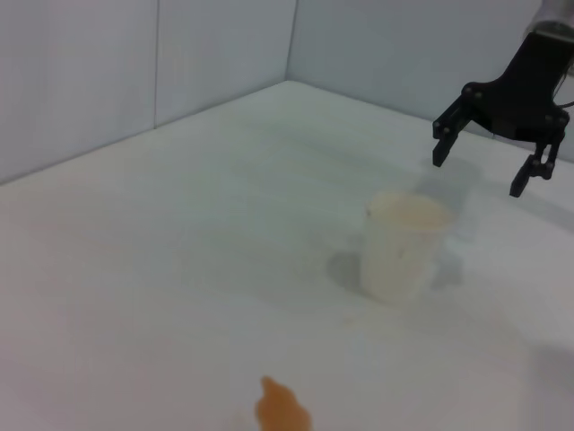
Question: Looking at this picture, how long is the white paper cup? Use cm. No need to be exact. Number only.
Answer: 10

